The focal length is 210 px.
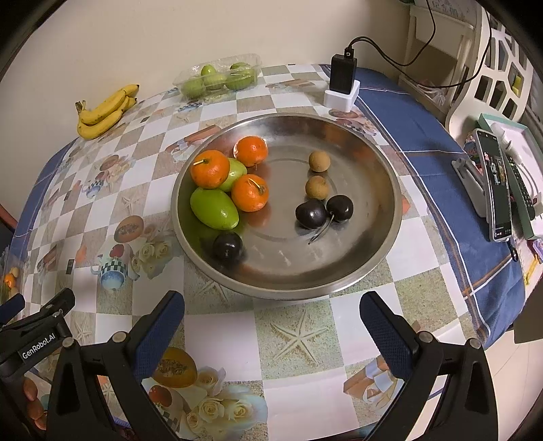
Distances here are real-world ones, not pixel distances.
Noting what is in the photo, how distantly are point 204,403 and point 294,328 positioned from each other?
0.105 m

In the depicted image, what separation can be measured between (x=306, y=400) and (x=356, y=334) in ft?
0.227

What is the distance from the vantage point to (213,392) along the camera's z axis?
0.132 m

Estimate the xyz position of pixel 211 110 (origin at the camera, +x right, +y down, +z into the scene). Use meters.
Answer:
(-0.109, -0.226, 0.324)

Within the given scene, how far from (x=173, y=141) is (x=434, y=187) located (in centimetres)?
39.9

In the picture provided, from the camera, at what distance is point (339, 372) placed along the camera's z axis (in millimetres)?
134

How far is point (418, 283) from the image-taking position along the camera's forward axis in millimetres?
163

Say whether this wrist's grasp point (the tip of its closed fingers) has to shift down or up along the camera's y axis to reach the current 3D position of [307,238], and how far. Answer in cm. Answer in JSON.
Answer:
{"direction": "up", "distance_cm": 3.2}

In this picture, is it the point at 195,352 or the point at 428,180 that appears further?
the point at 428,180

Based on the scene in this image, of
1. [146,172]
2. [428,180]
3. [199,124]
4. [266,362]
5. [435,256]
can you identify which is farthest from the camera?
[199,124]

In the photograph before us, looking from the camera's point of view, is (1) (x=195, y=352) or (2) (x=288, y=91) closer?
(1) (x=195, y=352)

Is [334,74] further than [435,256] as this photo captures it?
Yes

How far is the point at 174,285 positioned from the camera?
7.26 inches

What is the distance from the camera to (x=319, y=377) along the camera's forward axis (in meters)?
0.134

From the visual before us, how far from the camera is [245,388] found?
0.438ft

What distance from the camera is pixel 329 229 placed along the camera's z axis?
0.654 ft

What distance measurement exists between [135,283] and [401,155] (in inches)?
14.94

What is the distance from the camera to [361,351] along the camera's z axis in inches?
5.56

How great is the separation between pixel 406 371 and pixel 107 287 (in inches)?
11.00

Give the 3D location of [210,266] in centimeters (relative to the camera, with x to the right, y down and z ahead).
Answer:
(-4.7, 2.6, 15.8)

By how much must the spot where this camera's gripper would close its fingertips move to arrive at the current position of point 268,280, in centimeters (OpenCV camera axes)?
(-0.3, 0.4, 4.7)

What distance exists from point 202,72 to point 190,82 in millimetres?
95

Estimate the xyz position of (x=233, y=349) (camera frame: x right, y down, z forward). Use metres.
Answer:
(-0.031, 0.097, 0.153)

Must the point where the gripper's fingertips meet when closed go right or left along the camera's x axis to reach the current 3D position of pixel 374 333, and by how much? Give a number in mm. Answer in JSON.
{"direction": "right", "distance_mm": 48}

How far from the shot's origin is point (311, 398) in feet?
0.411

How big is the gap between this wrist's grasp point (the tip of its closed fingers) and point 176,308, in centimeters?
6.1

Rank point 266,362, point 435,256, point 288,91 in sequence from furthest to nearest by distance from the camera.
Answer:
point 288,91, point 435,256, point 266,362
